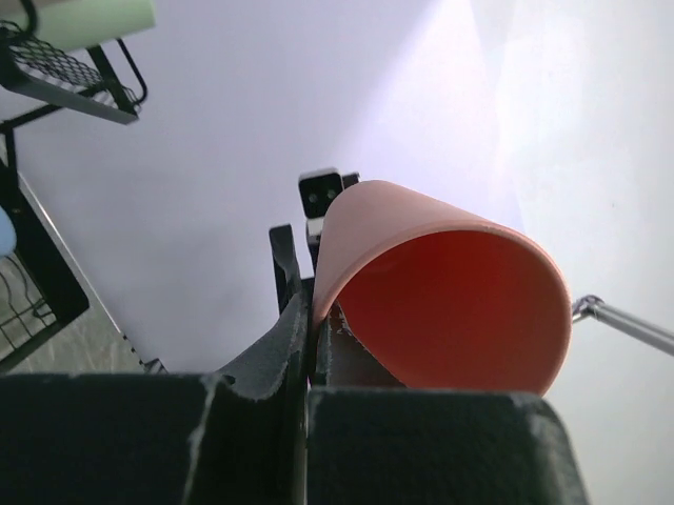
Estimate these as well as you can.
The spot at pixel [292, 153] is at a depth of 31 inches.
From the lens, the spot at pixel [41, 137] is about 28 inches away.
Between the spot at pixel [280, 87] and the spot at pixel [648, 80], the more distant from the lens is the spot at pixel [648, 80].
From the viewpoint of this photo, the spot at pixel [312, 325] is 5 inches away.
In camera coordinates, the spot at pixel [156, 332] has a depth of 33 inches.
